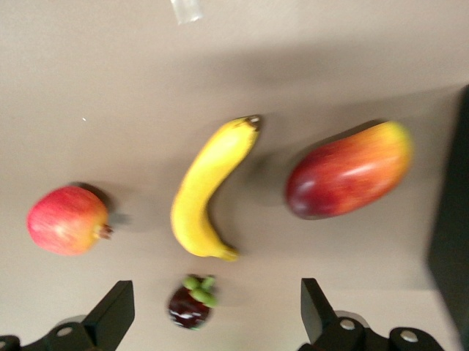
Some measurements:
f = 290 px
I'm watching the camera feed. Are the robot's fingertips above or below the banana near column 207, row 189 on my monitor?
below
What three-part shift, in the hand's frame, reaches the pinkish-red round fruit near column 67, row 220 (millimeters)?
171 mm left, 6 mm up, 137 mm forward
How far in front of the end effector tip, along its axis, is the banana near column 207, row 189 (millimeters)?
about 124 mm
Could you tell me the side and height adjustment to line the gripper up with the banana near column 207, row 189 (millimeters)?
20 mm left, 41 mm up
